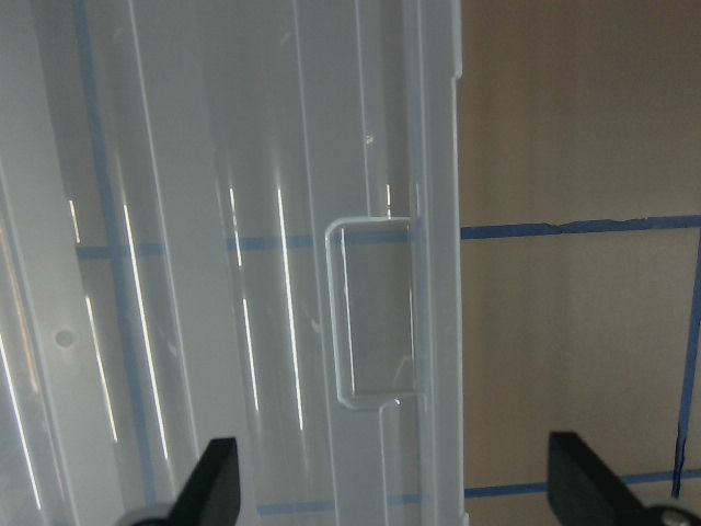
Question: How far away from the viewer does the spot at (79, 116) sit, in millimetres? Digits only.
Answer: 368

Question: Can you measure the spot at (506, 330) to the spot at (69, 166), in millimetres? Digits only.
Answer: 368

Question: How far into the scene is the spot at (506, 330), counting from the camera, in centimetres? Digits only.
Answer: 42.8

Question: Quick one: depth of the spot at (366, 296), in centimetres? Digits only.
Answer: 39.9

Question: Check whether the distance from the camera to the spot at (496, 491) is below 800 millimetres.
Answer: yes

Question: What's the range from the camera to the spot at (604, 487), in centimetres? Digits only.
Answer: 11.5

